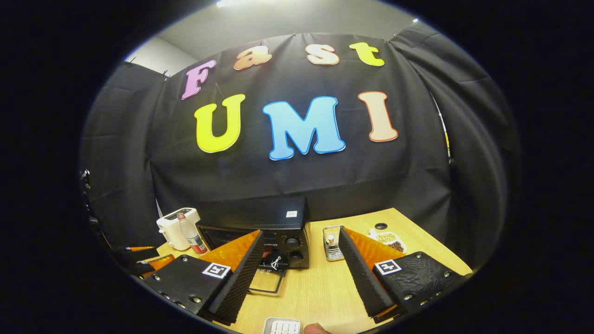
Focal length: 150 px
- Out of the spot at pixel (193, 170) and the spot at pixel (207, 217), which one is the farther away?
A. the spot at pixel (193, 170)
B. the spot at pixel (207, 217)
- A. the spot at pixel (193, 170)
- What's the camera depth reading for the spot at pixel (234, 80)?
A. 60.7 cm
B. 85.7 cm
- A. 60.7 cm
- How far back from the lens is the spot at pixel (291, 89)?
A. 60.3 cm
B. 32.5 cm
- A. 60.3 cm
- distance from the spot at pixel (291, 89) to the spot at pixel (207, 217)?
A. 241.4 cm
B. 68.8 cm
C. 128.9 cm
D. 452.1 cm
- B. 68.8 cm
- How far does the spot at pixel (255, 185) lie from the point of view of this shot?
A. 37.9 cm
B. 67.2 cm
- B. 67.2 cm
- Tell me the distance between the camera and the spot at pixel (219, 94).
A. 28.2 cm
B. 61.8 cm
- B. 61.8 cm
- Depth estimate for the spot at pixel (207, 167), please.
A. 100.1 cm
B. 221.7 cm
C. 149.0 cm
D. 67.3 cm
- D. 67.3 cm
